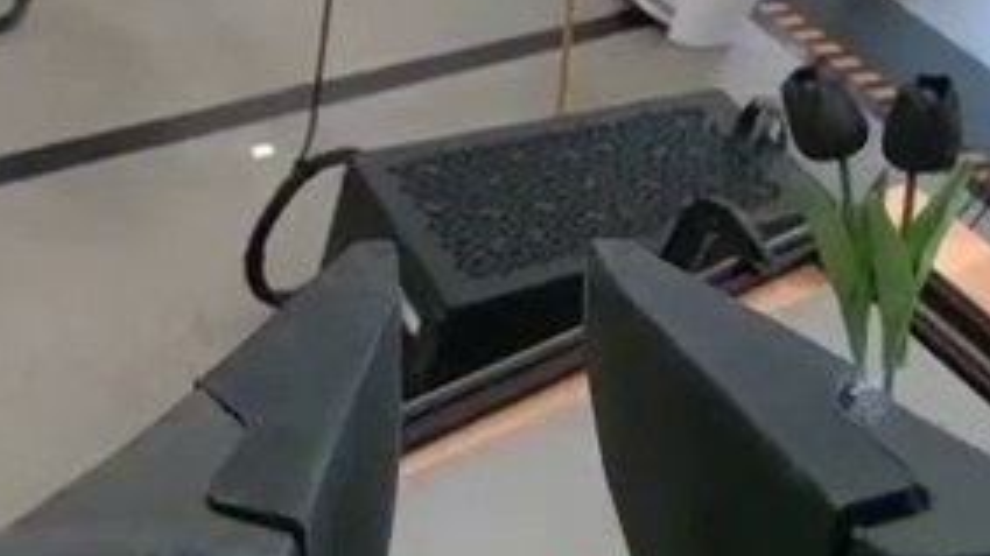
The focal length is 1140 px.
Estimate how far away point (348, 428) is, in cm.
7.1
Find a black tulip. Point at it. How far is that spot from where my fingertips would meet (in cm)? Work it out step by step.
Where the fingertips would meet: at (492, 314), depth ≈ 11.0 cm
Black tulip: at (823, 117), depth ≈ 53.4 cm
Ahead = object depth − fingertip depth = 53.4 − 11.0 = 42.4 cm
Right of the fingertips ≈ 19.6 cm
Down from the fingertips ≈ -1.9 cm
Total distance = √(ahead² + right² + down²) = √(42.4² + 19.6² + (-1.9)²) = 46.7 cm
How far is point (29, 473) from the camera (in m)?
1.497
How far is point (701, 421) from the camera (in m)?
0.076
